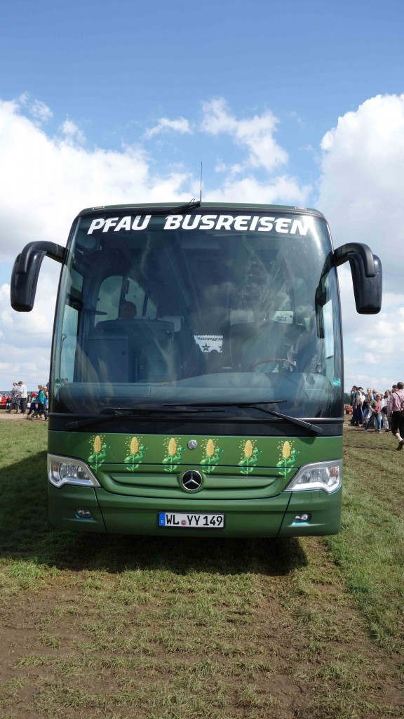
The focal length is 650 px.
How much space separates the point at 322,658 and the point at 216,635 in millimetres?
646

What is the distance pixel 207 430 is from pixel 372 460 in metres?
10.7

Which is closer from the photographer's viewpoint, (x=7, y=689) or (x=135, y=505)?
(x=7, y=689)

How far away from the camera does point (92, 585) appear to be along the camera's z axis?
4.84m

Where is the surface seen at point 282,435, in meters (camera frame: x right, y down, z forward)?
(0.63, 0.60, 5.07)

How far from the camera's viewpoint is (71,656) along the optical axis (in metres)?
3.52

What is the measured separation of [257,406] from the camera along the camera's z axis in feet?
16.5

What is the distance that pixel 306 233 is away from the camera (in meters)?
5.69

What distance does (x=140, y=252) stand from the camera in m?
5.67

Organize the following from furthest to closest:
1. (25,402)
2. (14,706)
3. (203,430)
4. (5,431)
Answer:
(25,402), (5,431), (203,430), (14,706)

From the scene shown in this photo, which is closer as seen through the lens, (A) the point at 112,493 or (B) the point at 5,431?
(A) the point at 112,493

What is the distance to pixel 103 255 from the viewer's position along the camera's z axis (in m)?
5.69

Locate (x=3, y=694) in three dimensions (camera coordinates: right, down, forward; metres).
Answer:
(-0.94, 1.59, 3.08)

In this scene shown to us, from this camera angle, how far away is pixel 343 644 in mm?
3816

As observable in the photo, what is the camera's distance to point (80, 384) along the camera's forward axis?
5.27 m

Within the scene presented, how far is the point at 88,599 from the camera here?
14.8 feet

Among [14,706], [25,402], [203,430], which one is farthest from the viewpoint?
[25,402]

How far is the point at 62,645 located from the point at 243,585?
1648 millimetres

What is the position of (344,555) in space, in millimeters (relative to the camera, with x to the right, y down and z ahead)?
(1274, 1758, 5805)

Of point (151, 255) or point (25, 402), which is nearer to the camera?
point (151, 255)

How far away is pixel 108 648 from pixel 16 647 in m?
0.53

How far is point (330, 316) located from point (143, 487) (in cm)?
210

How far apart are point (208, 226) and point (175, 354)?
123cm
